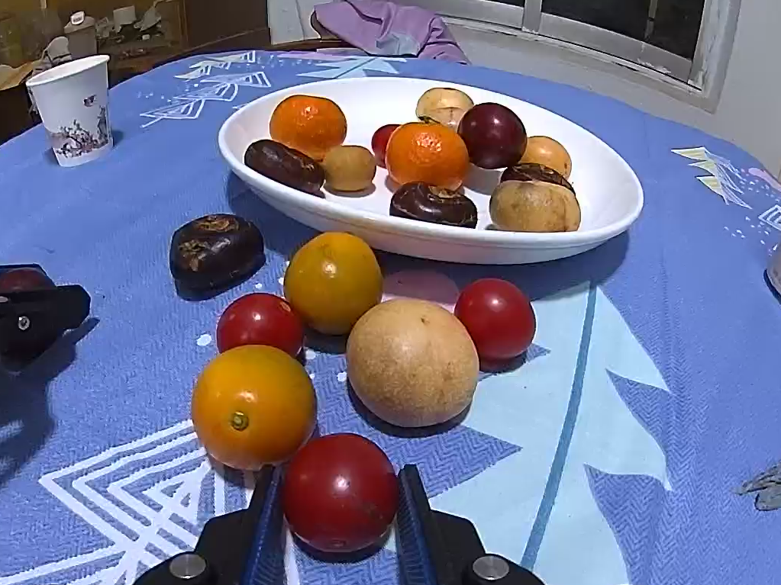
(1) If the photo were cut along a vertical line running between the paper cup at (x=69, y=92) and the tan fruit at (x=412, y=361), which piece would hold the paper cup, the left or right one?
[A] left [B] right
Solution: A
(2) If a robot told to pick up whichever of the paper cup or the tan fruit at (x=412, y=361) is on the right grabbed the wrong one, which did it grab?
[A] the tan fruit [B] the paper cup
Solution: B
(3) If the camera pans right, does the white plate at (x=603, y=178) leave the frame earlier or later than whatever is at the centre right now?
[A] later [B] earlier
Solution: A
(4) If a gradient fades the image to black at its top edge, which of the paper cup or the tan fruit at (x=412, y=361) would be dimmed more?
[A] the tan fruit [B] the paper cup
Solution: B
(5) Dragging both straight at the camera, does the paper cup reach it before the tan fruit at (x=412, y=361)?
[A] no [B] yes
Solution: A
